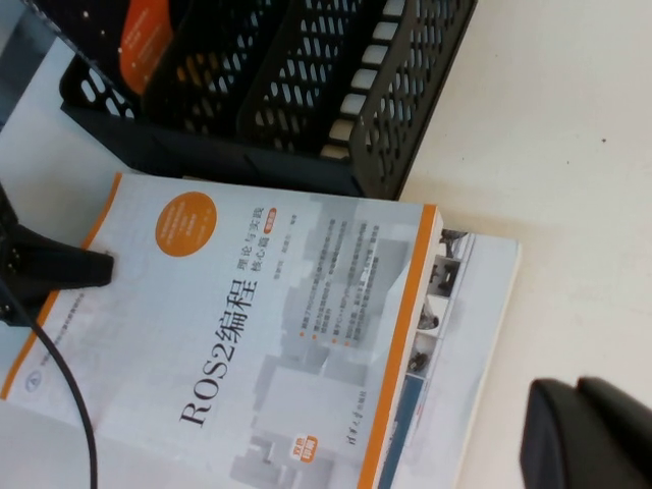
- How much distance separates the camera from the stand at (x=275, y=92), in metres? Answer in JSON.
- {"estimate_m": 0.463}
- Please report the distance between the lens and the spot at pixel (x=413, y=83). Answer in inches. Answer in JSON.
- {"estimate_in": 17.2}
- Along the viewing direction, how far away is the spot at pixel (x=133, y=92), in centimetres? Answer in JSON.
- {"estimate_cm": 48.0}
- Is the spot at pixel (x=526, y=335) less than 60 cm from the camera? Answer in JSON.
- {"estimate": true}
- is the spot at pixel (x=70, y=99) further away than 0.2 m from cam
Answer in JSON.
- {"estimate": true}
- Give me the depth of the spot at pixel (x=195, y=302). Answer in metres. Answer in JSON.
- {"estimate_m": 0.417}
